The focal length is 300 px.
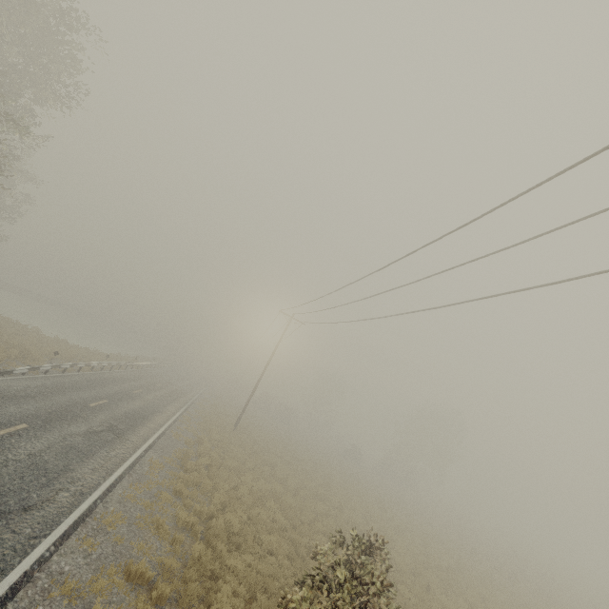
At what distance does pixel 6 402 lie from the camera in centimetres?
1184

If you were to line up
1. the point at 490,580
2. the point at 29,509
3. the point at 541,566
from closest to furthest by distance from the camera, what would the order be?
the point at 29,509, the point at 490,580, the point at 541,566

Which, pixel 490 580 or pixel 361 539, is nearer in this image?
pixel 361 539

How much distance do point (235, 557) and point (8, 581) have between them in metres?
5.96

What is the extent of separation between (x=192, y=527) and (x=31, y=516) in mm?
4643

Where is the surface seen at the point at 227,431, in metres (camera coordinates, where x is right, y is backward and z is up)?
(-6.34, -25.22, -10.52)

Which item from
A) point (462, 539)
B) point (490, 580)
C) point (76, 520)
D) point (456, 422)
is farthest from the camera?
point (456, 422)

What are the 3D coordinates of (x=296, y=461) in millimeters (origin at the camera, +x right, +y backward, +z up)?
(-748, -28172, -14482)

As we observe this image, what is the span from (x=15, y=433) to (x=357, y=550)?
1127cm

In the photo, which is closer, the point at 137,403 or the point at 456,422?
the point at 137,403

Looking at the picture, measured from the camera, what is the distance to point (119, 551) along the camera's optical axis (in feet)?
25.1

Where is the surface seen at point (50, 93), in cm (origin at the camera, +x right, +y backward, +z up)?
(-1503, -1805, 1249)

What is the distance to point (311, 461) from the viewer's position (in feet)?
98.8

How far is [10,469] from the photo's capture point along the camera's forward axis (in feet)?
27.0

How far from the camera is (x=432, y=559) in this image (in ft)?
60.6

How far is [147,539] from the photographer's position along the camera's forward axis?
8602 mm

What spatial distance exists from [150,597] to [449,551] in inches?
899

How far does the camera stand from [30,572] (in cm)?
594

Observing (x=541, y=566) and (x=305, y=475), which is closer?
(x=305, y=475)

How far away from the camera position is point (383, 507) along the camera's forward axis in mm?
24703

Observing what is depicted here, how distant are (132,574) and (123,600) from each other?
57 centimetres

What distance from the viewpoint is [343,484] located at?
27422 mm
